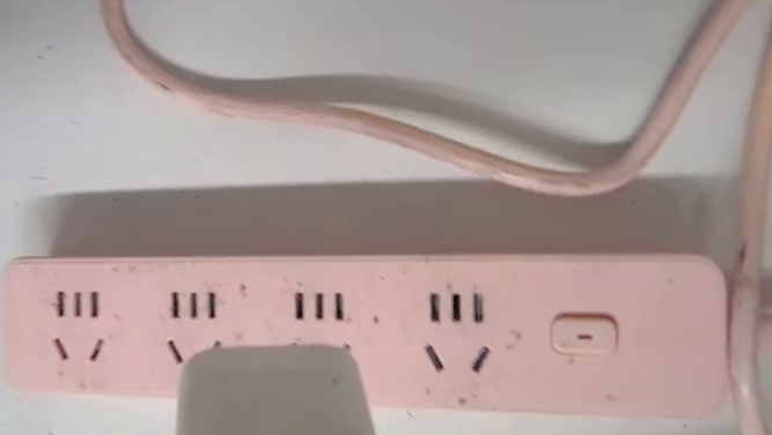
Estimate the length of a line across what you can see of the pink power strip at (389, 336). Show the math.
True size ~ 22.7 cm
Edges: (4, 336), (725, 336)
Size in the image = 725 - 4 = 721 px
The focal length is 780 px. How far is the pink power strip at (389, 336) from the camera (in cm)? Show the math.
Distance = focal length * true size / size in the image = 780 * 22.7 / 721 = 24.6 cm
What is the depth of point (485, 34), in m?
0.258
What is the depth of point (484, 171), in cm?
25.3
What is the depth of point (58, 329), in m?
0.265
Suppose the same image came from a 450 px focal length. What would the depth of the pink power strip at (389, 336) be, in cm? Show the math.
Distance = focal length * true size / size in the image = 450 * 22.7 / 721 = 14.2 cm
